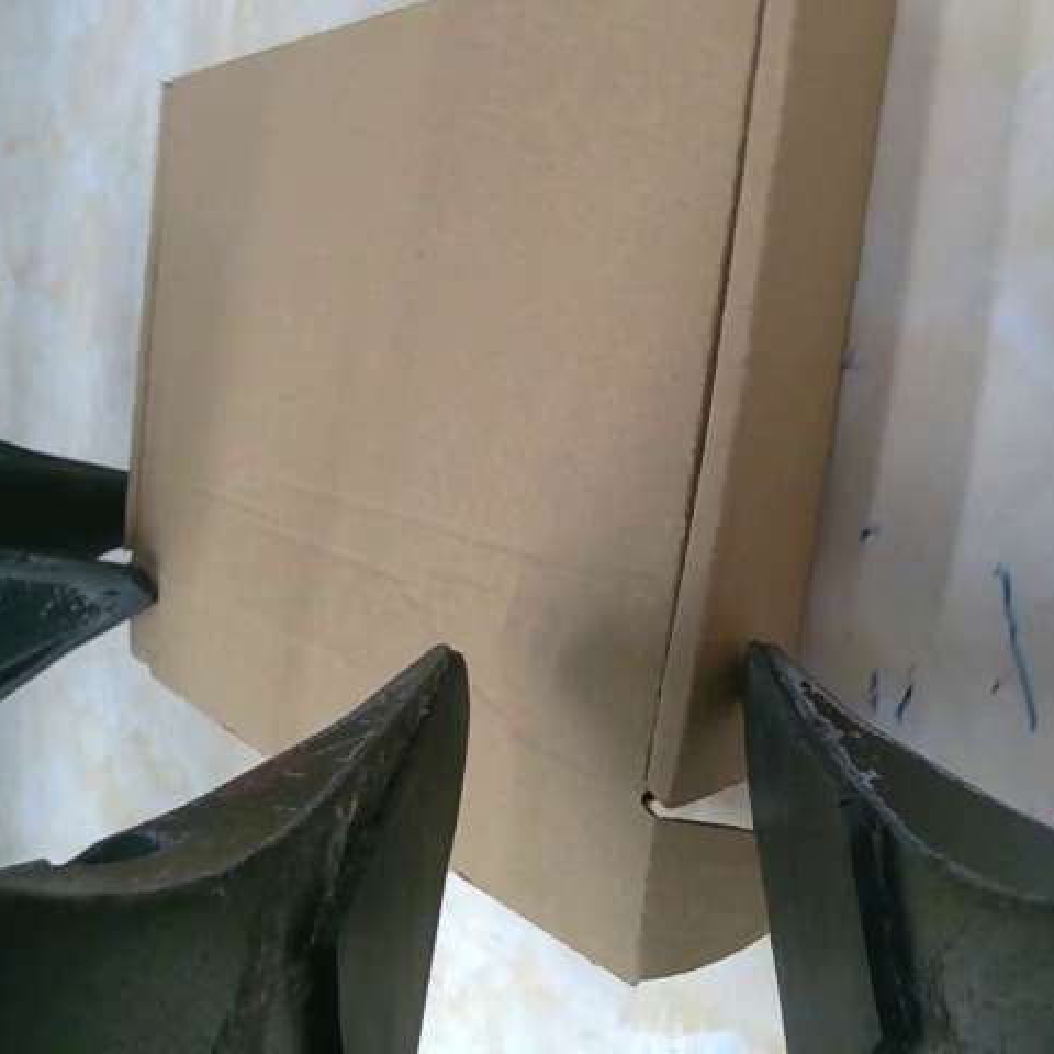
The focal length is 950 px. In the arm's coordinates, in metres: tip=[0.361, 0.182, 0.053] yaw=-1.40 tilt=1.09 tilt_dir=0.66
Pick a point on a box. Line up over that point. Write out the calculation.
Box: at (510, 218)
Where the gripper would land: (623, 662)
Error right in the picture ≈ -0.025 m
Error up in the picture ≈ 0.076 m
Picture right, in the arm's axes = (cos(yaw), sin(yaw)) = (cos(-1.40), sin(-1.40)) = (0.170, -0.985)
Picture up, in the arm's axes = (-sin(yaw), cos(yaw)) = (0.985, 0.170)
Move = error right * picture right + error up * picture up = -0.025 * (0.170, -0.985) + 0.076 * (0.985, 0.170) = (0.071, 0.038) m
Target = tip + move = (0.361, 0.182) + (0.071, 0.038) = (0.432, 0.220) m
Length of the move = sqrt(0.071^2 + 0.038^2) = 0.081 m
Lined up before the move (within 0.02 m)? 0.081 >= 0.02, so no
